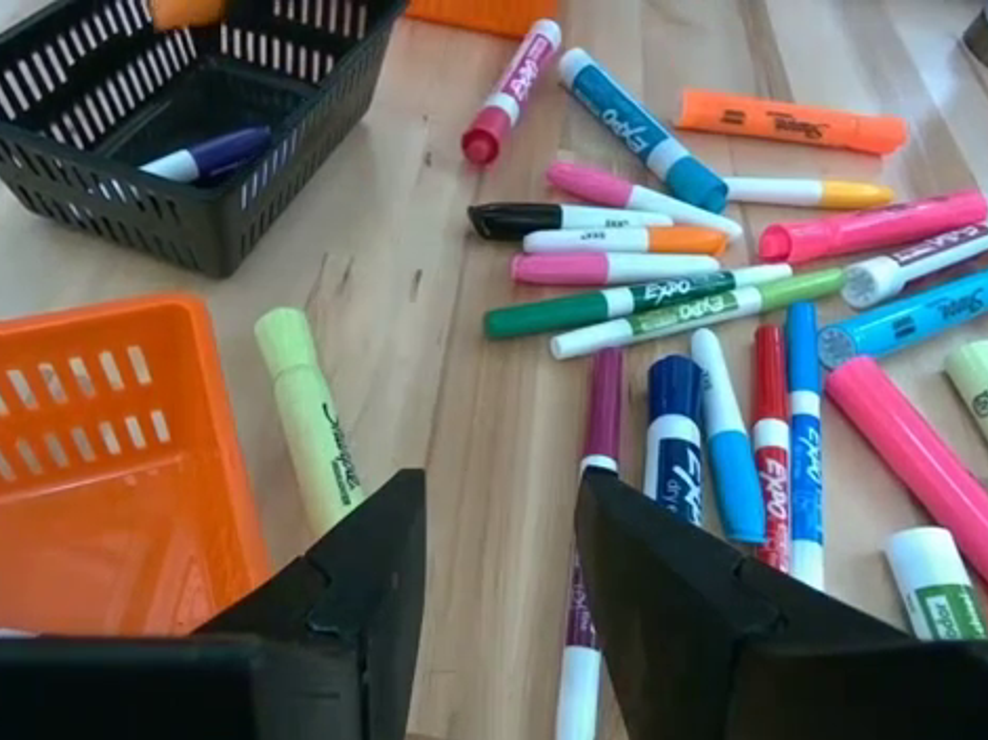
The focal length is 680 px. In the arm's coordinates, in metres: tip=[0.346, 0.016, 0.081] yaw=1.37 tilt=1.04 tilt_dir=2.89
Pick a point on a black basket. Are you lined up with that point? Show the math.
Black basket: pixel (87, 93)
Spot straight below the gripper: (459, 676)
Error right in the picture ~ -0.149 m
Error up in the picture ~ 0.207 m
Picture right, in the arm's axes = (cos(yaw), sin(yaw)) = (cos(1.37), sin(1.37)) = (0.199, 0.980)
Picture up, in the arm's axes = (-sin(yaw), cos(yaw)) = (-0.980, 0.199)
Move = error right * picture right + error up * picture up = -0.149 * (0.199, 0.980) + 0.207 * (-0.980, 0.199) = (-0.233, -0.105) m
New position = tip + move = (0.346, 0.016) + (-0.233, -0.105) = (0.113, -0.089) m
Distance to move = sqrt((-0.233)**2 + (-0.105)**2) = 0.256 m
Lined up (within 0.02 m)? 0.256 >= 0.02, so no
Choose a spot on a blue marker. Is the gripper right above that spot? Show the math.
Blue marker: pixel (694, 181)
Spot straight below the gripper: (459, 676)
Error right in the picture ~ 0.106 m
Error up in the picture ~ 0.204 m
Picture right, in the arm's axes = (cos(yaw), sin(yaw)) = (cos(1.37), sin(1.37)) = (0.199, 0.980)
Picture up, in the arm's axes = (-sin(yaw), cos(yaw)) = (-0.980, 0.199)
Move = error right * picture right + error up * picture up = 0.106 * (0.199, 0.980) + 0.204 * (-0.980, 0.199) = (-0.179, 0.144) m
New position = tip + move = (0.346, 0.016) + (-0.179, 0.144) = (0.167, 0.160) m
Distance to move = sqrt((-0.179)**2 + 0.144**2) = 0.230 m
Lined up (within 0.02 m)? 0.230 >= 0.02, so no
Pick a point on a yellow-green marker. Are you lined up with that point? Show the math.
Yellow-green marker: pixel (310, 421)
Spot straight below the gripper: (459, 676)
Error right in the picture ~ -0.045 m
Error up in the picture ~ 0.064 m
Picture right, in the arm's axes = (cos(yaw), sin(yaw)) = (cos(1.37), sin(1.37)) = (0.199, 0.980)
Picture up, in the arm's axes = (-sin(yaw), cos(yaw)) = (-0.980, 0.199)
Move = error right * picture right + error up * picture up = -0.045 * (0.199, 0.980) + 0.064 * (-0.980, 0.199) = (-0.072, -0.031) m
New position = tip + move = (0.346, 0.016) + (-0.072, -0.031) = (0.274, -0.015) m
Distance to move = sqrt((-0.072)**2 + (-0.031)**2) = 0.078 m
Lined up (within 0.02 m)? 0.078 >= 0.02, so no
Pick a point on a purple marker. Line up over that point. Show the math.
Purple marker: pixel (213, 156)
Spot straight below the gripper: (459, 676)
Error right in the picture ~ -0.098 m
Error up in the picture ~ 0.188 m
Picture right, in the arm's axes = (cos(yaw), sin(yaw)) = (cos(1.37), sin(1.37)) = (0.199, 0.980)
Picture up, in the arm's axes = (-sin(yaw), cos(yaw)) = (-0.980, 0.199)
Move = error right * picture right + error up * picture up = -0.098 * (0.199, 0.980) + 0.188 * (-0.980, 0.199) = (-0.204, -0.059) m
New position = tip + move = (0.346, 0.016) + (-0.204, -0.059) = (0.142, -0.043) m
Distance to move = sqrt((-0.204)**2 + (-0.059)**2) = 0.212 m
Lined up to begin with (within 0.02 m)? 0.212 >= 0.02, so no
